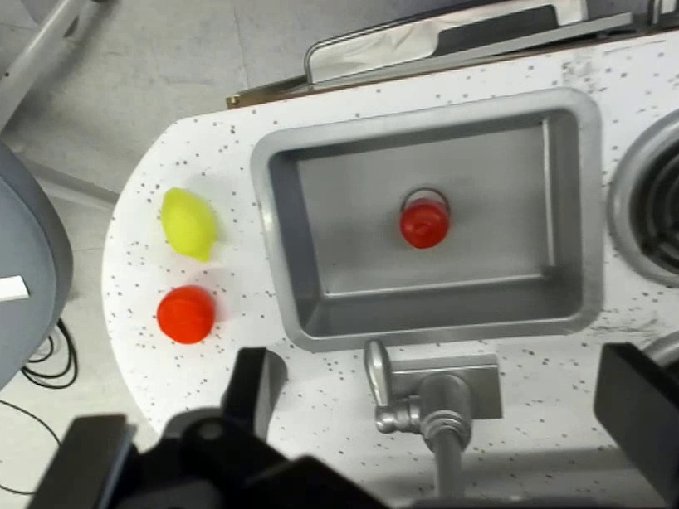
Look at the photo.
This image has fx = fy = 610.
is the lemon thinner than 9 cm across
yes

At what distance from the camera does the lemon appear in cm?
45.2 cm

